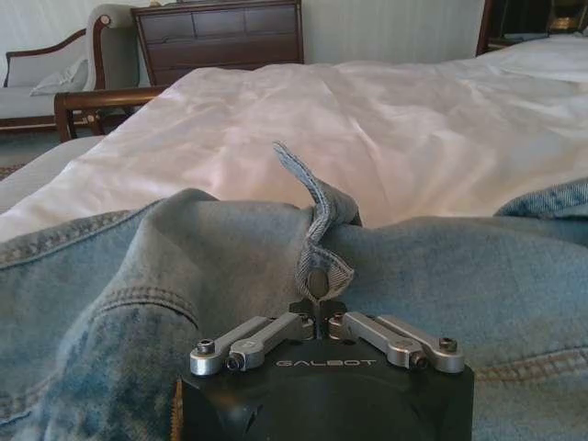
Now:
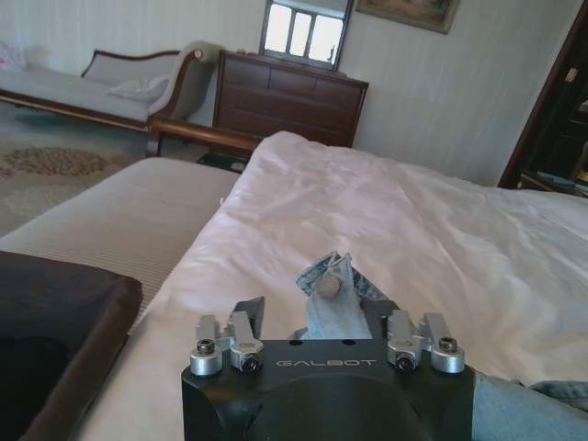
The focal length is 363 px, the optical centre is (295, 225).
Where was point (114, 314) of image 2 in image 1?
out of view
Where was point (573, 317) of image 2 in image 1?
[524, 156]
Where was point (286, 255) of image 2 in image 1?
[126, 184]
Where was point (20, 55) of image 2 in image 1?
out of view
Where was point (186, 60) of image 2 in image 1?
[96, 30]
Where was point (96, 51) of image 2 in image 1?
[8, 55]
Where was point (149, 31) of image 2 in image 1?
[54, 14]
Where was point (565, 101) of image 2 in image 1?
out of view
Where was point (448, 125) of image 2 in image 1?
[403, 19]
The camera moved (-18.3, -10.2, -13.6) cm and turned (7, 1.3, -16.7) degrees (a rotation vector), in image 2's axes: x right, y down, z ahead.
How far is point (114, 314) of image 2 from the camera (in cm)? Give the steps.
Same point in image 1: out of view, so can't triangulate
Estimated depth ≈ 34.9 cm
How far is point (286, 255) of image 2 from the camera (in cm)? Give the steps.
Same point in image 1: (126, 184)
Lens distortion: small
With the camera's turn undone = (126, 184) rotated by (-7, -1.3, 16.7) degrees = (131, 180)
Shift in x = 131 - 286 = -155 px
Pixels from centre = 131 - 295 = -164 px
Depth = (focal length * move right - pixels from centre * move ahead) / shift = (363 * (-18.3) - (-164) * (-13.6)) / (-155) = (-6642.9 - 2230.4) / (-155) = -8873.3 / (-155) = 57.2 cm
